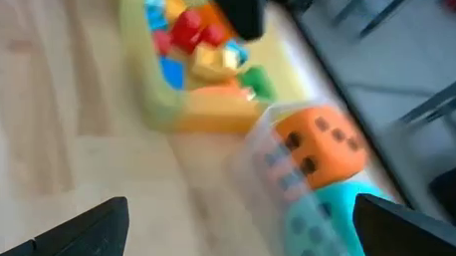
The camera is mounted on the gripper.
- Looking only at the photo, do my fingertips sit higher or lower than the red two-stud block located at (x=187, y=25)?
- lower
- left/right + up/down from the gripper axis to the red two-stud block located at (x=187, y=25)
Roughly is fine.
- left by 5 cm / up by 7 cm
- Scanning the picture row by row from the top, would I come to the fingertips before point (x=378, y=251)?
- yes
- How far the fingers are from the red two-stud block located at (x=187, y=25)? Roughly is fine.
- 33 cm
